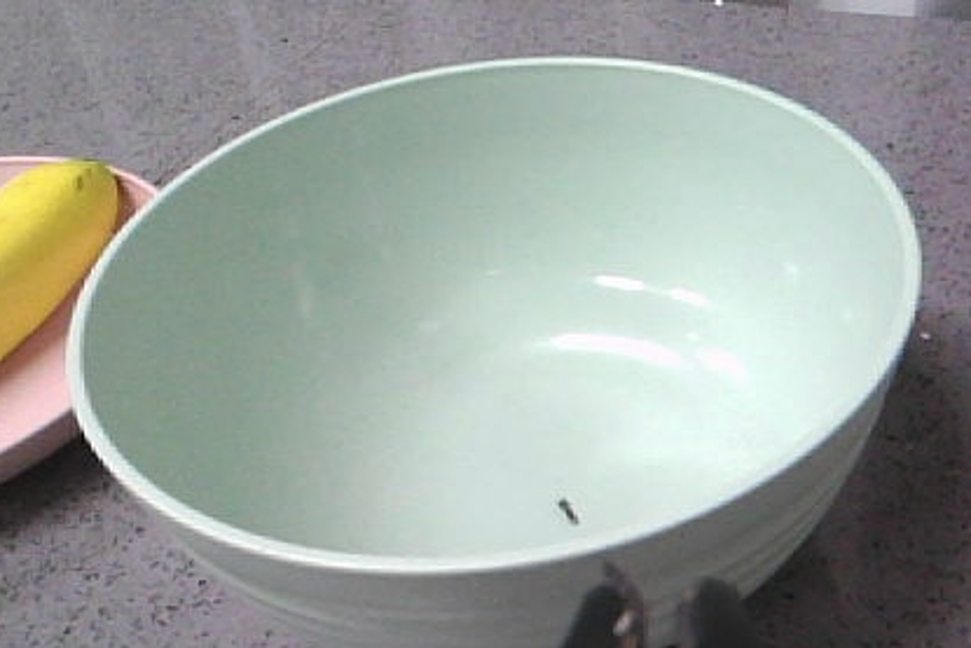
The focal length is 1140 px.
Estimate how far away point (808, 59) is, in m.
0.552
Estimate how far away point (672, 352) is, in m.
0.360
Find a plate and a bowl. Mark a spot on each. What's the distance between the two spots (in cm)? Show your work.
Plate: pixel (5, 422), depth ≈ 37.6 cm
Bowl: pixel (490, 333), depth ≈ 36.6 cm
Difference in the image plane ≈ 16.1 cm
Depth difference = 37.6 - 36.6 = 1.0 cm
Total distance = √(difference in the image plane² + depth difference²) = √(16.1² + 1.0²) = 16.1 cm
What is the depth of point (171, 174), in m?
0.506
